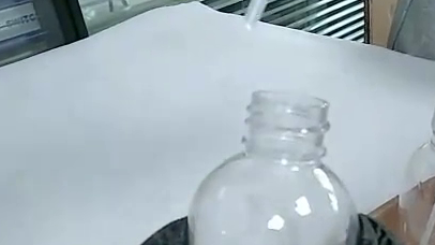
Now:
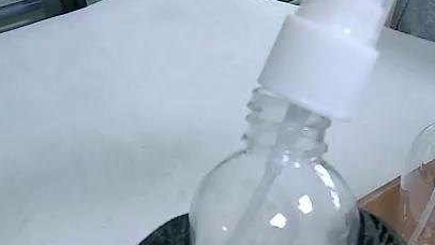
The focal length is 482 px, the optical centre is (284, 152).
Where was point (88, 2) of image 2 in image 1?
[89, 32]
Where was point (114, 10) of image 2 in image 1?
[115, 39]
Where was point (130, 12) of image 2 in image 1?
[130, 41]
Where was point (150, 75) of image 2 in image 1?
[151, 102]
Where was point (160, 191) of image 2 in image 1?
[162, 217]
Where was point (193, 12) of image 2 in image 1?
[192, 39]
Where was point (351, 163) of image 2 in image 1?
[352, 183]
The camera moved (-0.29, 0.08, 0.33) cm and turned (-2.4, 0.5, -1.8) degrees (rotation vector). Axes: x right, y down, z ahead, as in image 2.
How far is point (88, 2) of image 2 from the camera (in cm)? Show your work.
Match in image 1: (89, 32)
Lens distortion: small
With the camera's turn undone = (89, 32) rotated by (2.4, -0.5, 1.8) degrees = (86, 4)
Shift in x = 86 − 88 = -2 px, too small to triangulate
Estimated depth ≈ 74.1 cm
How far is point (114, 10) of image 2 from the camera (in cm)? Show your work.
Match in image 1: (115, 39)
Lens distortion: small
With the camera's turn undone = (115, 39) rotated by (2.4, -0.5, 1.8) degrees = (112, 12)
Shift in x = 112 − 114 = -2 px, too small to triangulate
Estimated depth ≈ 62.7 cm
